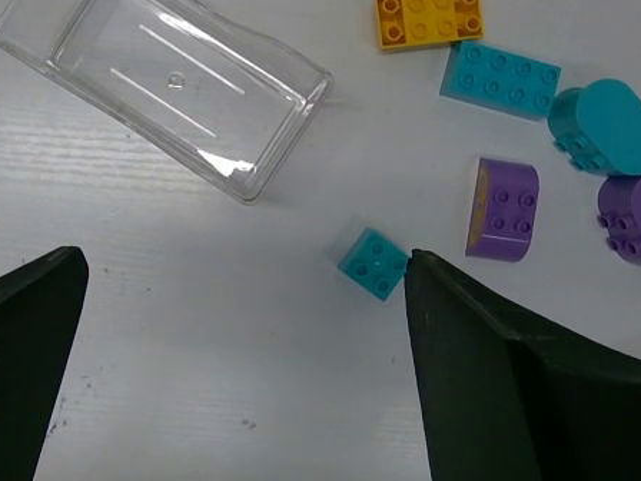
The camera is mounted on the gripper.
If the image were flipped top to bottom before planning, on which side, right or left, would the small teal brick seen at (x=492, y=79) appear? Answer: Right
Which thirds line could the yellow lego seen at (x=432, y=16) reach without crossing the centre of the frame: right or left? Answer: Right
